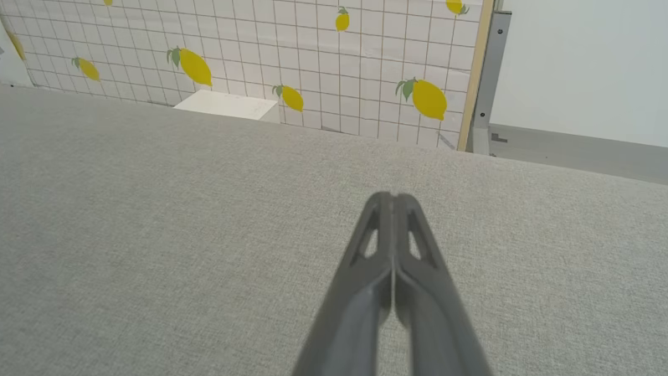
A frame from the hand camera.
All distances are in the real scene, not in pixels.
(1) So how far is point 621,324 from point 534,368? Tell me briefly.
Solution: Estimated: 8 centimetres.
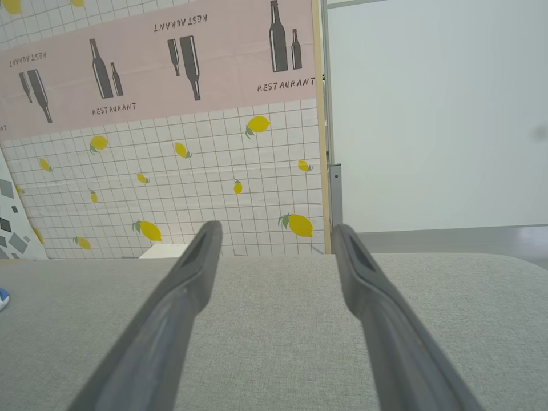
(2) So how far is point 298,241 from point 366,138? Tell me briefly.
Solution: Estimated: 45 centimetres.
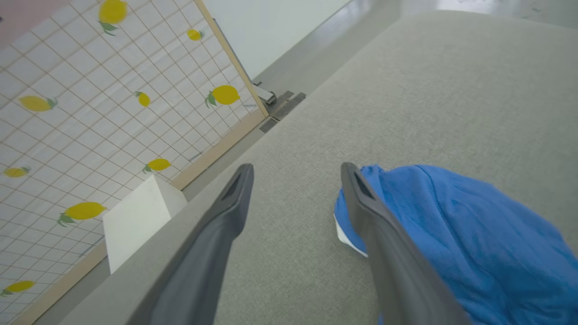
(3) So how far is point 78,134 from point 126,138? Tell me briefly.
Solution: Estimated: 11 centimetres.
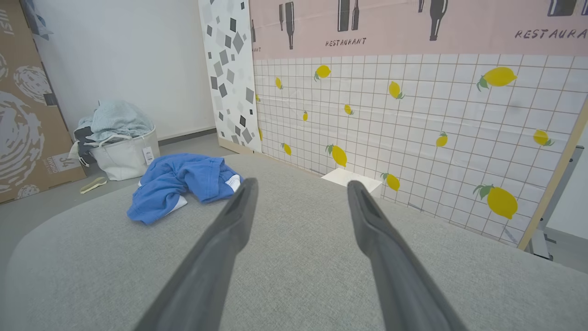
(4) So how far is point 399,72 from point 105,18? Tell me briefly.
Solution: Estimated: 183 centimetres.
